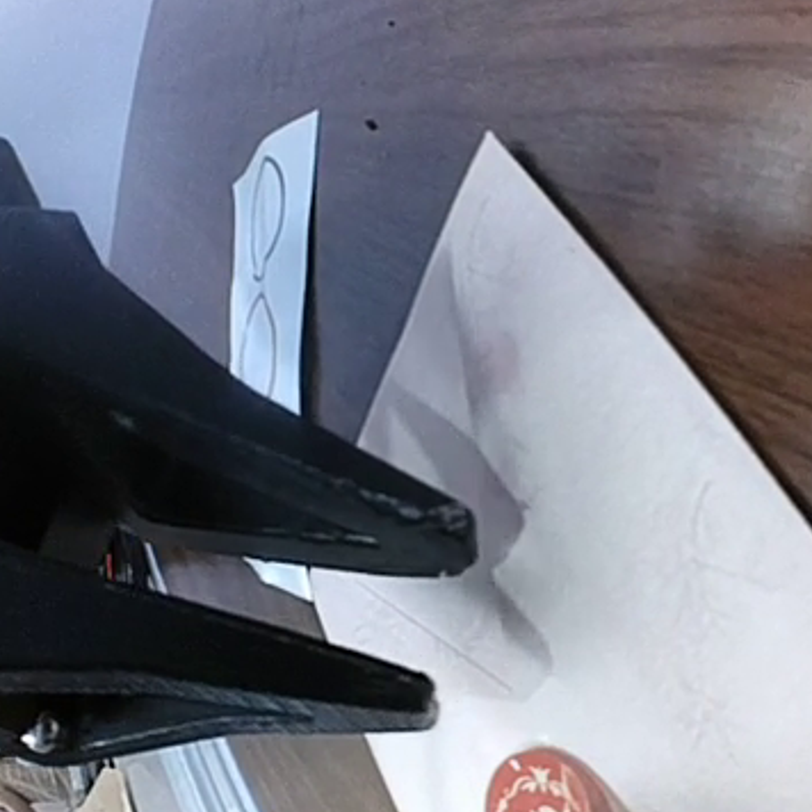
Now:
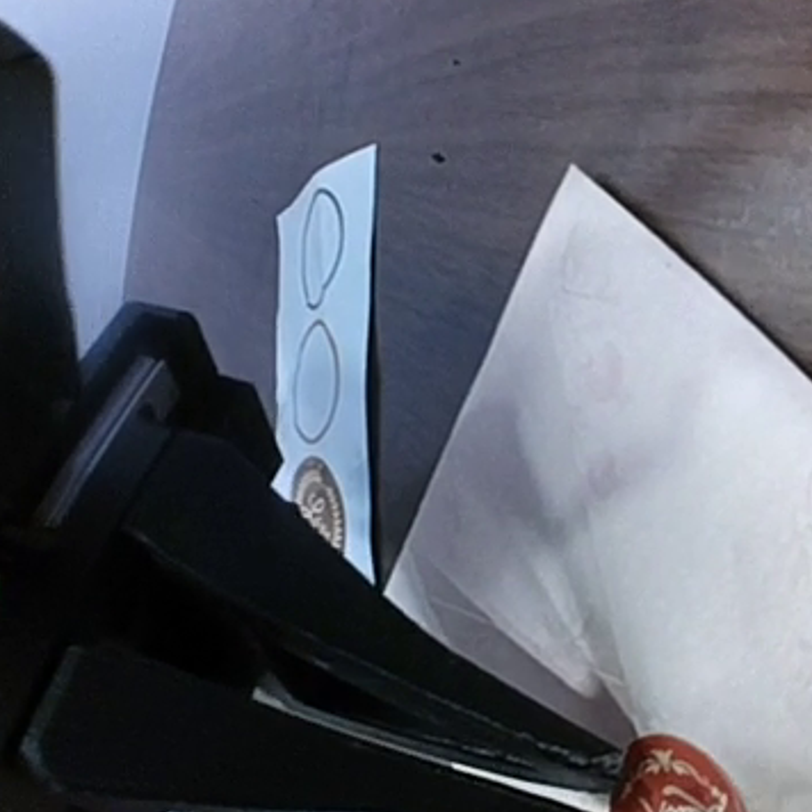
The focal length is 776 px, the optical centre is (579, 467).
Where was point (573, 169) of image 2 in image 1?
[489, 136]
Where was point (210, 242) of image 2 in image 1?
[179, 209]
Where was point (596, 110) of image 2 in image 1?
[515, 72]
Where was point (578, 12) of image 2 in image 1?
out of view
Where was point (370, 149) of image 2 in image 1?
[312, 115]
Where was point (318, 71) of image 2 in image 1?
[273, 35]
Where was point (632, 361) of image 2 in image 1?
[537, 350]
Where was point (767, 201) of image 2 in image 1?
[680, 171]
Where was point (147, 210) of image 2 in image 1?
[129, 175]
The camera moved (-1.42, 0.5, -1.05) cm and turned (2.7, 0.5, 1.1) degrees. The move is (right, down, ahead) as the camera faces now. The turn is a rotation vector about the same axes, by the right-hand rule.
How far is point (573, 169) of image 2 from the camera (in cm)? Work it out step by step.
Match in image 1: (489, 136)
Lens distortion: too large to triangulate
Depth: about 11.9 cm
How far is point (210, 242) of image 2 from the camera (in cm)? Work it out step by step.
Match in image 1: (179, 209)
Lens distortion: too large to triangulate
Depth: about 29.5 cm
